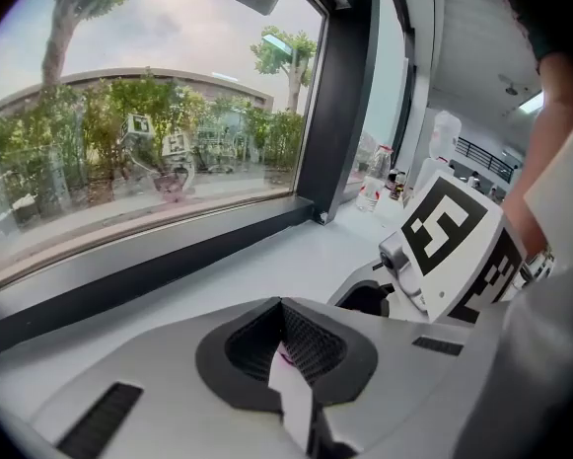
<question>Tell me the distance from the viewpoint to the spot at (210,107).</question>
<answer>0.185 m.</answer>
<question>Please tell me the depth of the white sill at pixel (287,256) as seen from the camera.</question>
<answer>0.285 m.</answer>
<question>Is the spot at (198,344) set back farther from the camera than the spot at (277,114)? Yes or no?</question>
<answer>No.</answer>
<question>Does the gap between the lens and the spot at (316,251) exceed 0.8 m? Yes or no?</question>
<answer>No.</answer>
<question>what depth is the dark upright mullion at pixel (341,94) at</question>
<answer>0.268 m.</answer>
